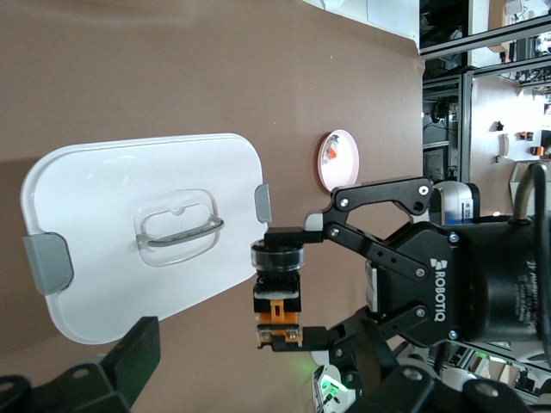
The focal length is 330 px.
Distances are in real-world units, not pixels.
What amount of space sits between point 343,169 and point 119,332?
723 mm

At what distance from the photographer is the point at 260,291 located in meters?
0.18

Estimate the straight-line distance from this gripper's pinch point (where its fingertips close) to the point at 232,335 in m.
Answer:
0.61

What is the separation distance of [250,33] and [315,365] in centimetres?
87.1

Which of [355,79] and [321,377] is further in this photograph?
[355,79]

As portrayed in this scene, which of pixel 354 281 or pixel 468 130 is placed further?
pixel 468 130

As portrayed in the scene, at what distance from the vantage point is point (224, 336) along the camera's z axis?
0.71 metres

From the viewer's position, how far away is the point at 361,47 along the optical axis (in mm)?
1007

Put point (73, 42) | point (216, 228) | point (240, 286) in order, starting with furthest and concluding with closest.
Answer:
point (240, 286)
point (73, 42)
point (216, 228)

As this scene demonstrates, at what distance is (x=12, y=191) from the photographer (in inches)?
17.45

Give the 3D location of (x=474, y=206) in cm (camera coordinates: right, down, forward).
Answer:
(15.0, -0.2, 25.3)

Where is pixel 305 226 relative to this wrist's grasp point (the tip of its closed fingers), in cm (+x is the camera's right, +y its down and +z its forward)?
(2.6, -5.3, 3.0)

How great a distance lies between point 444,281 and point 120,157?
360 millimetres

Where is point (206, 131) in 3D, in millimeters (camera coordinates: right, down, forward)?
(-139, -153, 646)

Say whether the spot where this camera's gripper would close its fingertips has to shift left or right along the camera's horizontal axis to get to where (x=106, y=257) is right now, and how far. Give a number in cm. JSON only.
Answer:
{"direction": "left", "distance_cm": 19.0}

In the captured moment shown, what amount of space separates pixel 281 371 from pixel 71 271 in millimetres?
638

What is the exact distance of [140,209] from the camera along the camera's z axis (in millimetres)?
413

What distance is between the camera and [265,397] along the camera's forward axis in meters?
0.81

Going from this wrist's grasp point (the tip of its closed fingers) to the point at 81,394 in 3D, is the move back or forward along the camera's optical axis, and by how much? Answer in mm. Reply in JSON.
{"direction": "back", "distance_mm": 71}

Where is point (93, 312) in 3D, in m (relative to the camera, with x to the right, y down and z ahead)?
(-0.213, 0.118, 0.381)

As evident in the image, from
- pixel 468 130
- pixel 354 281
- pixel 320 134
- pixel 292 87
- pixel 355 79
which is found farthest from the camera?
pixel 468 130

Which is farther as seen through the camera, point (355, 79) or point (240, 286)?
point (355, 79)

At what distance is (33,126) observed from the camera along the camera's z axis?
45.3 cm

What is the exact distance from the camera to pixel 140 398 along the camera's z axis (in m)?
0.59

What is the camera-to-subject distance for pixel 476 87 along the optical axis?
6.147ft

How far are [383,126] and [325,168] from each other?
1.219 feet

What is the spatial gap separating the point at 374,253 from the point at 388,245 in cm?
1.2
